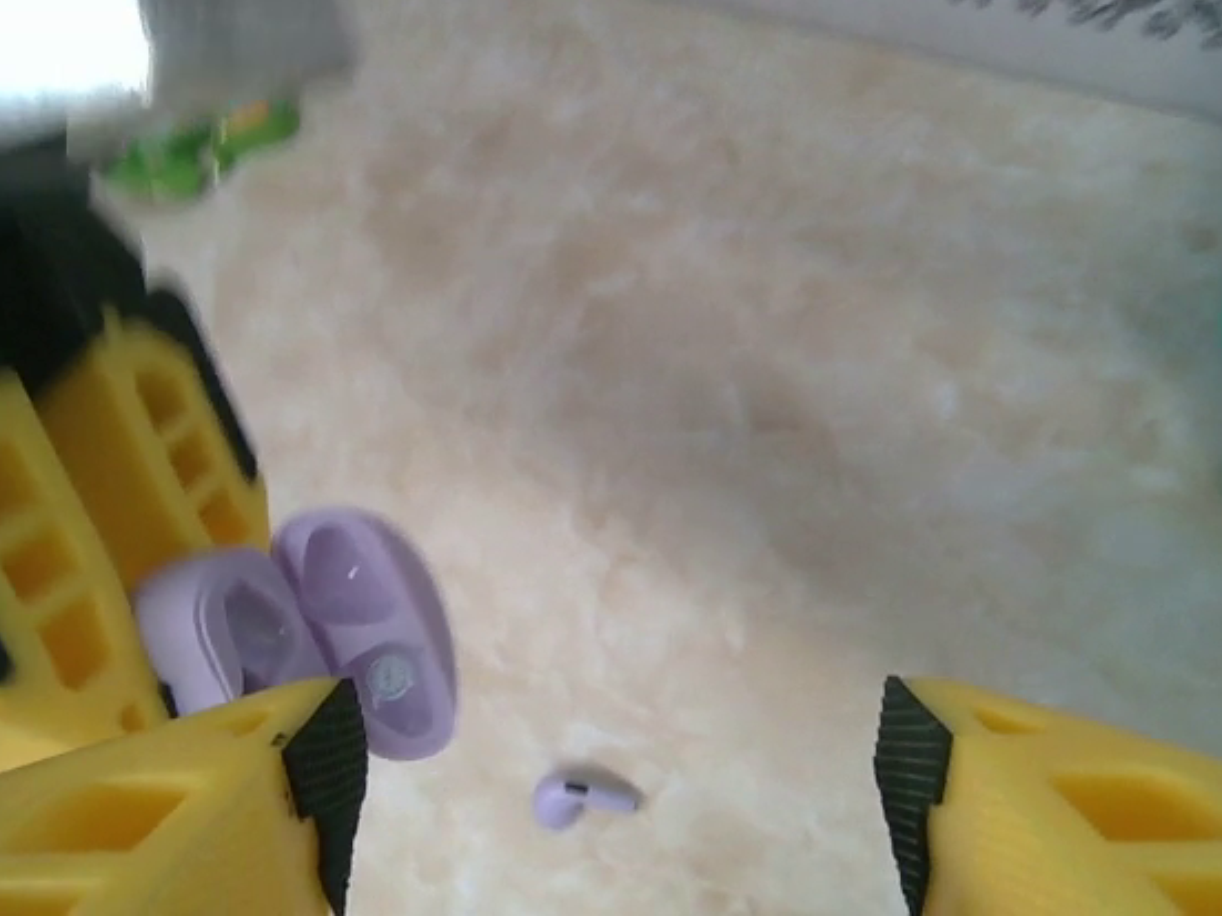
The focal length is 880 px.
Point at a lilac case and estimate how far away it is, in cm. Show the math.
Position in the image: (369, 599)
Opposite edges: (323, 511), (444, 745)
Size in the image = sqrt((444 - 323)^2 + (745 - 511)^2) = 263 px
Actual size ≈ 4.5 cm
Depth = focal length * actual size / size in the image = 880 * 4.5 / 263 = 15.1 cm
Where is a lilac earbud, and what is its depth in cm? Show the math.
Position in the image: (562, 795)
Opposite edges: (532, 807), (629, 784)
Size in the image = sqrt((629 - 532)^2 + (807 - 784)^2) = 100 px
Actual size ≈ 3.3 cm
Depth = focal length * actual size / size in the image = 880 * 3.3 / 100 = 29.0 cm
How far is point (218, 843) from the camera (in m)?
0.063
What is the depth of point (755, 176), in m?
0.444
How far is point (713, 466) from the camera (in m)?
0.351
